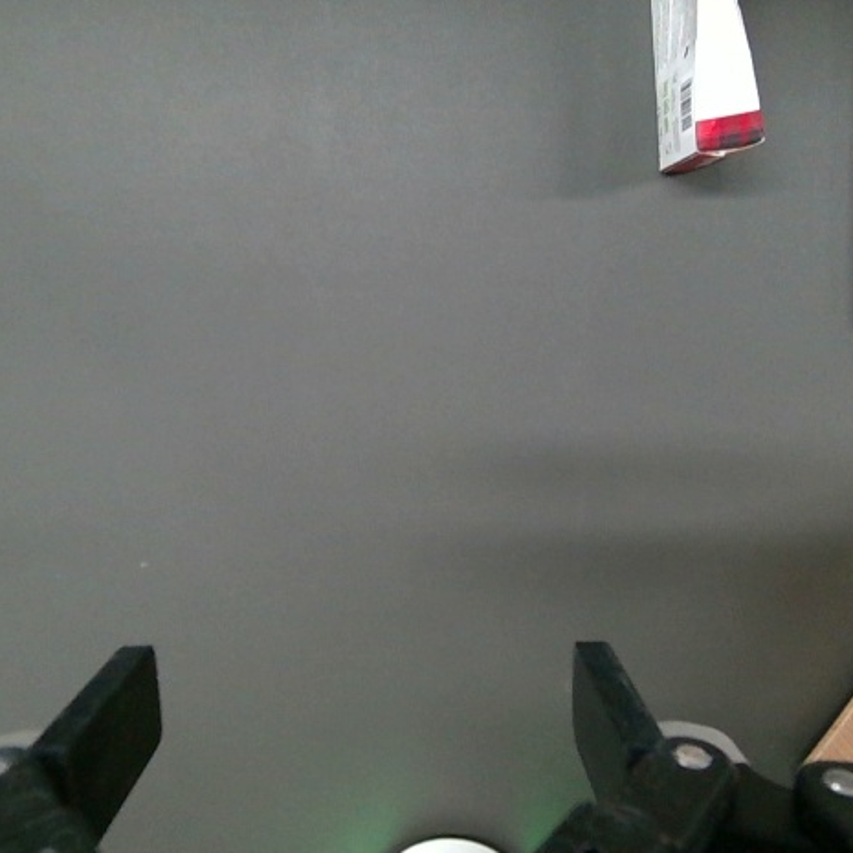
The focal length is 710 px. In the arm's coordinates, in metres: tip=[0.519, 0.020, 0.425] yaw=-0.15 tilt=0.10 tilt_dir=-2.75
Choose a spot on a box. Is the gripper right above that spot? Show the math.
Box: at (707, 83)
Spot straight below the gripper: (438, 374)
Error right in the picture ≈ 0.163 m
Error up in the picture ≈ 0.191 m
Picture right, in the arm's axes = (cos(yaw), sin(yaw)) = (cos(-0.15), sin(-0.15)) = (0.989, -0.149)
Picture up, in the arm's axes = (-sin(yaw), cos(yaw)) = (0.149, 0.989)
Move = error right × picture right + error up × picture up = 0.163 × (0.989, -0.149) + 0.191 × (0.149, 0.989) = (0.190, 0.165) m
New position = tip + move = (0.519, 0.020) + (0.190, 0.165) = (0.709, 0.185) m
Distance to move = √(0.190² + 0.165²) = 0.252 m
Lined up (within 0.02 m)? 0.252 ≥ 0.02, so no
